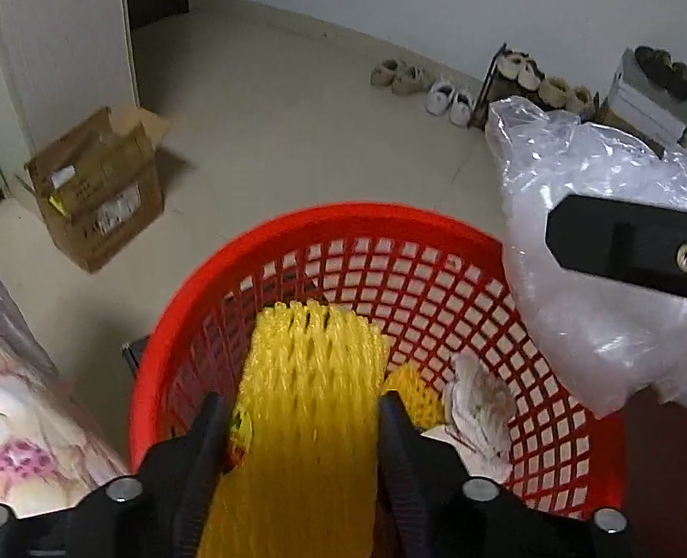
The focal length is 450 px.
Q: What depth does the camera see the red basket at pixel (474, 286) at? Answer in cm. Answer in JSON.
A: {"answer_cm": 22.9}
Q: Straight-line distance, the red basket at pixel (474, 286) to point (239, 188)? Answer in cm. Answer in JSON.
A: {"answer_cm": 100.9}
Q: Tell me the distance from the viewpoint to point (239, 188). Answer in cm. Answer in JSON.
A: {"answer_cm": 114.8}
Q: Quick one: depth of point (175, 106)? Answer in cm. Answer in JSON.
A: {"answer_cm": 134.1}
